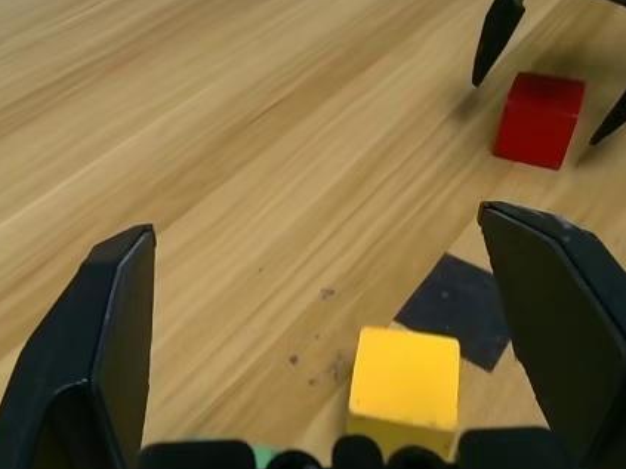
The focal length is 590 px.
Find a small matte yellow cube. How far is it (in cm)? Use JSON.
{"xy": [403, 398], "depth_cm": 19.8}
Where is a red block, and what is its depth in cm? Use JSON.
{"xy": [540, 111], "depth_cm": 32.0}
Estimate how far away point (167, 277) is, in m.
0.298
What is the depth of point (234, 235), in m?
0.314
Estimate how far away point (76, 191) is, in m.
0.352
